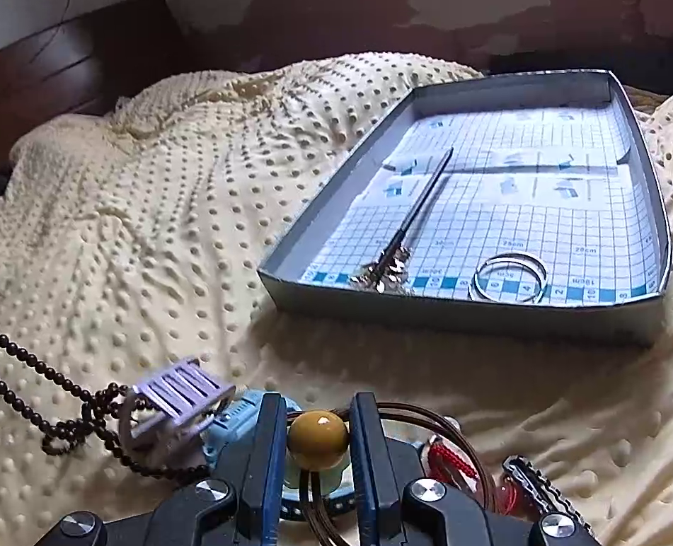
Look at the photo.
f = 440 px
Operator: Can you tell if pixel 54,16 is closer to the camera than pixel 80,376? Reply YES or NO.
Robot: NO.
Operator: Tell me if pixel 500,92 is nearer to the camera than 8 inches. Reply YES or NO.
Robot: NO.
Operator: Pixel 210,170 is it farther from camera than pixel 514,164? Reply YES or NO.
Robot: YES.
